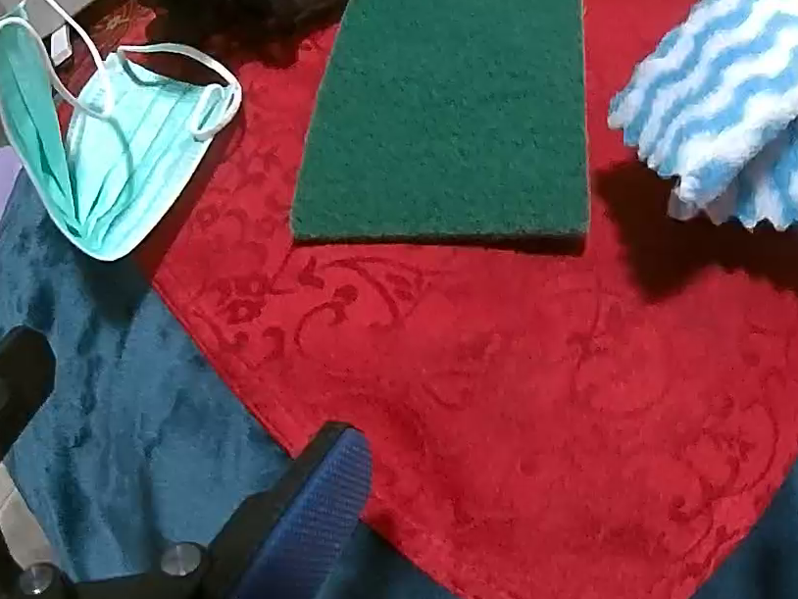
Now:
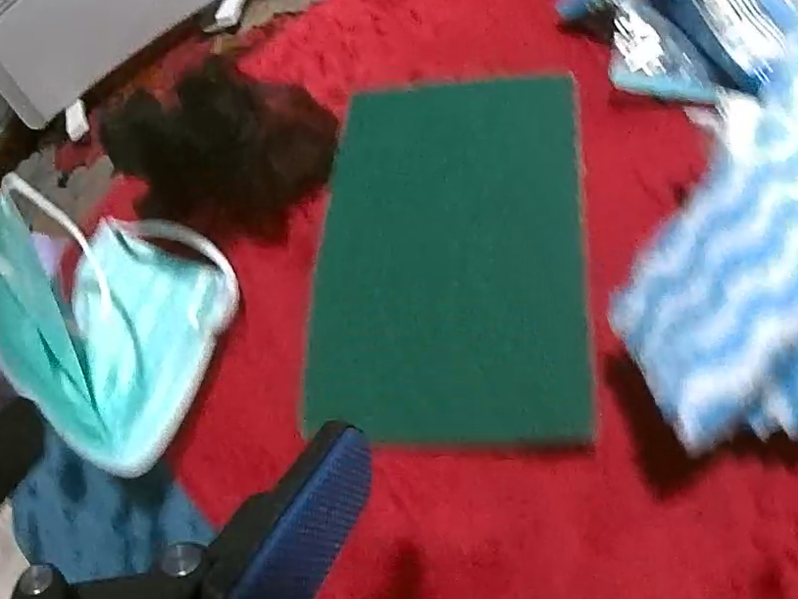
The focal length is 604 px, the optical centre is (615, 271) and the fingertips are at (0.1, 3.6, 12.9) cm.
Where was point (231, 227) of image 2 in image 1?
[241, 53]
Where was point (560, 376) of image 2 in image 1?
[555, 177]
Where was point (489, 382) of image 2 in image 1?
[486, 178]
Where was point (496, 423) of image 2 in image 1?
[490, 215]
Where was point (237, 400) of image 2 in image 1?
[229, 199]
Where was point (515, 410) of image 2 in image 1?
[510, 205]
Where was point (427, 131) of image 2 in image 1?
out of view
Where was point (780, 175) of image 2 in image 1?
out of view
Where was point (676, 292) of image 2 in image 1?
[674, 82]
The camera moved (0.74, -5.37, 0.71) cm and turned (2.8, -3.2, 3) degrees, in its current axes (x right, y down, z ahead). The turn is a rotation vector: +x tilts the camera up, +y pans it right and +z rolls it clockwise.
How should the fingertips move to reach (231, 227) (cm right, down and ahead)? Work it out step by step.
Same point in image 1: (241, 53)
Lens distortion: too large to triangulate
Estimated depth: about 20.9 cm
Right of the camera: about -15.6 cm
Down from the camera: about -1.8 cm
From the fingertips = (right, down, depth) - fingertips = (-15.6, -1.8, 20.9) - (0.1, 3.6, 12.9) = (-15.7, -5.4, 8.0) cm
Between the fingers? no
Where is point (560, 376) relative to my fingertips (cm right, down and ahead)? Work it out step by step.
Same point in image 1: (555, 177)
Lens distortion: small
Corrected for the turn = (555, 177) rotated by (-2.8, 3.2, -3) degrees = (585, 210)
Shift in y = 210 - 376 = -166 px
Pixels from centre = 210 - 271 = -61 px
Depth = (focal length * move down - pixels from centre * move ahead) / shift = (604 * (-5.37) - (-61) * 0.71) / (-166) = (-3243.48 - (-43.31)) / (-166) = -3200.17 / (-166) = 19.3 cm
Right of the camera = (x - centre x) * depth / focal length = (560 - 615) * 19.3 / 604 = -1.8 cm
Down from the camera = (y - centre y) * depth / focal length = (376 - 271) * 19.3 / 604 = 3.4 cm
From the fingertips = (right, down, depth) - fingertips = (-1.8, 3.4, 19.3) - (0.1, 3.6, 12.9) = (-1.9, -0.2, 6.4) cm
Between the fingers? no
